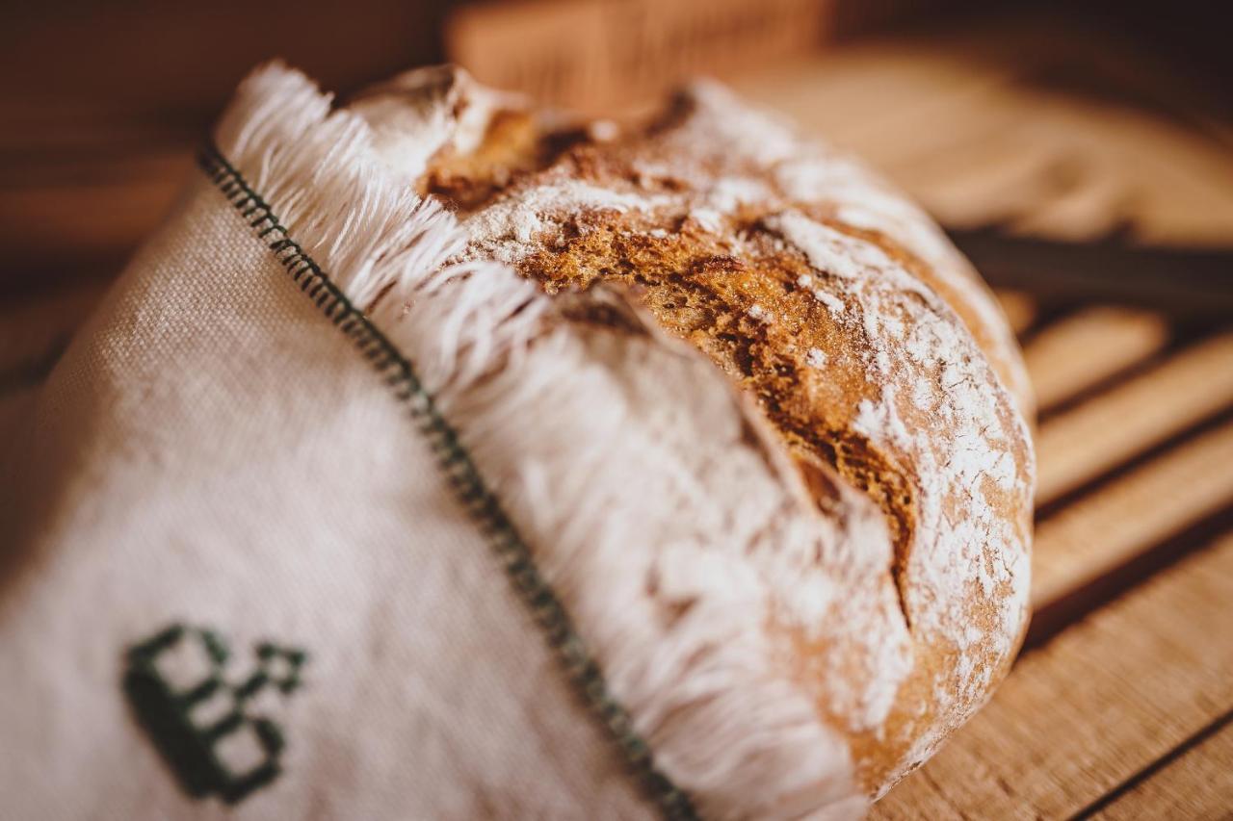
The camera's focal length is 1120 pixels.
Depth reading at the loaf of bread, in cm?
26.2 centimeters
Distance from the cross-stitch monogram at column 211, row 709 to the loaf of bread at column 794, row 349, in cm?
14.7 centimeters
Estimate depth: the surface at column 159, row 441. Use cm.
22.9 centimeters
